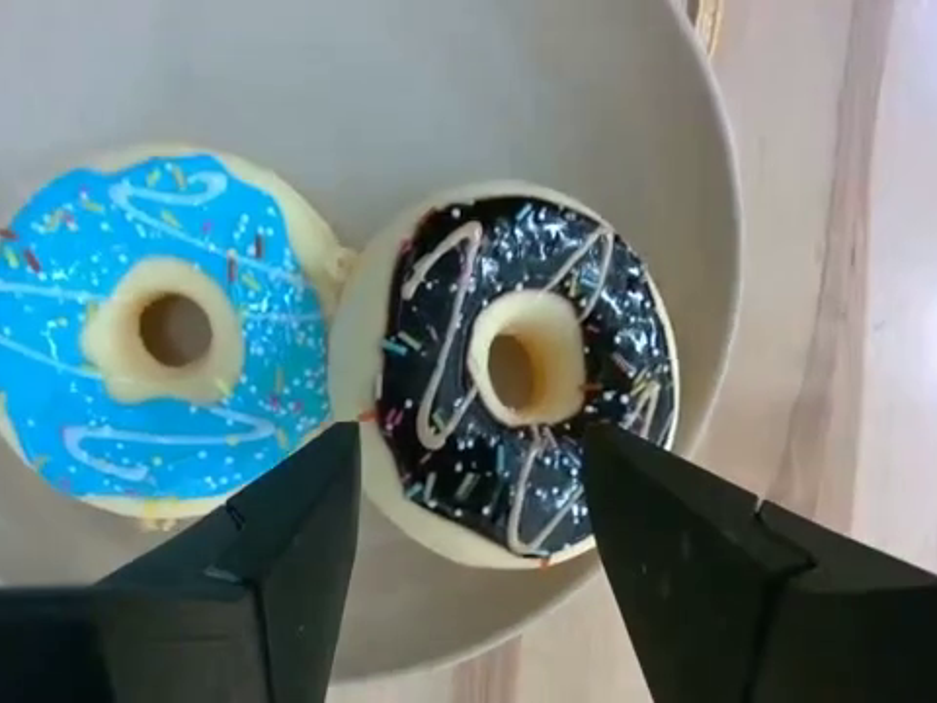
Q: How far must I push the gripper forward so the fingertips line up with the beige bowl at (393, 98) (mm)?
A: around 76 mm
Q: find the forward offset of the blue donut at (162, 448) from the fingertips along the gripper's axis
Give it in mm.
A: around 23 mm
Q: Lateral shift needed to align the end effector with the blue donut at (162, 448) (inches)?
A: left by 2.6 in
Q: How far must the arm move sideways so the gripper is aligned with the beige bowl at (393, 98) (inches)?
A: left by 0.7 in
